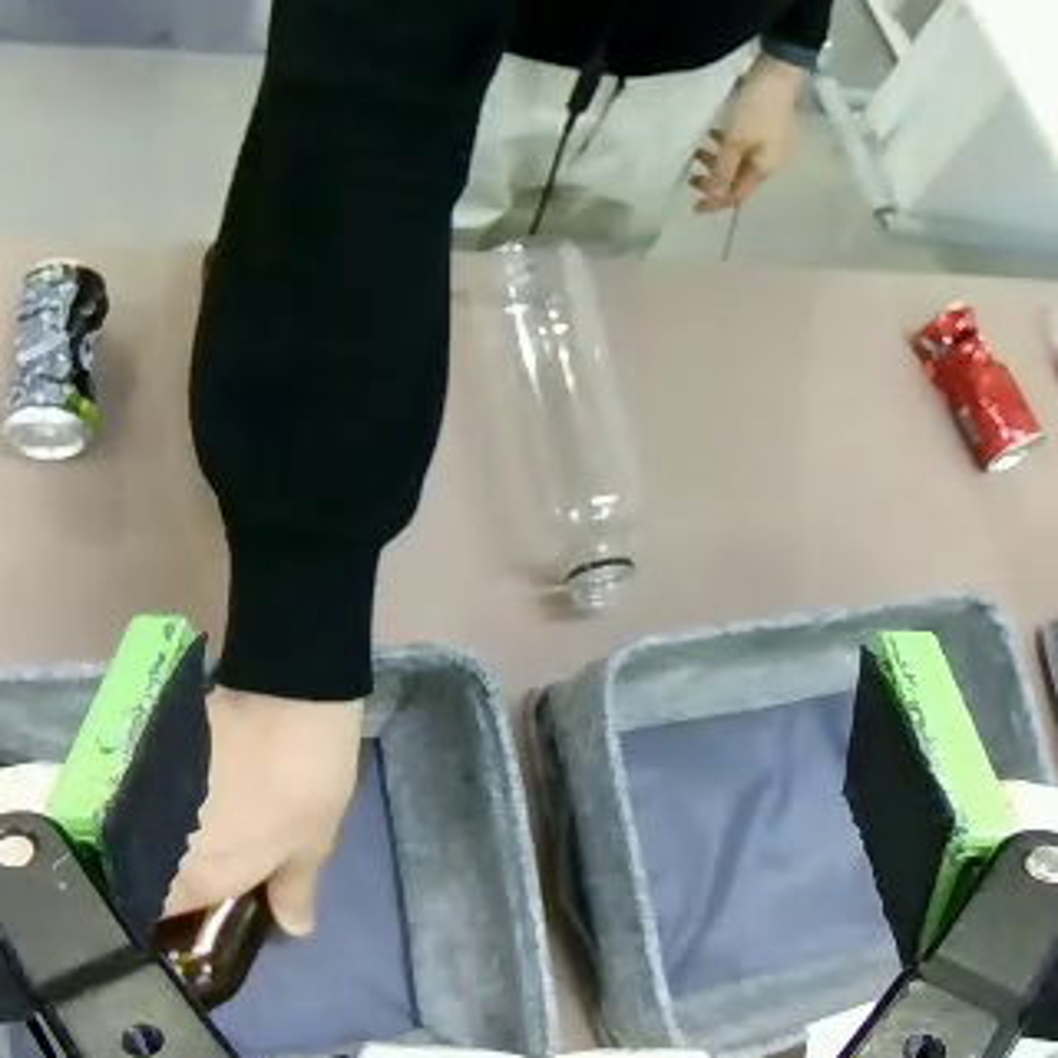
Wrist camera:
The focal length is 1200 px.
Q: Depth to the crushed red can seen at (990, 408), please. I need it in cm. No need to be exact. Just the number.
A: 85
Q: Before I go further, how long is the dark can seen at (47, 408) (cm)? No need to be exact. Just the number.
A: 11
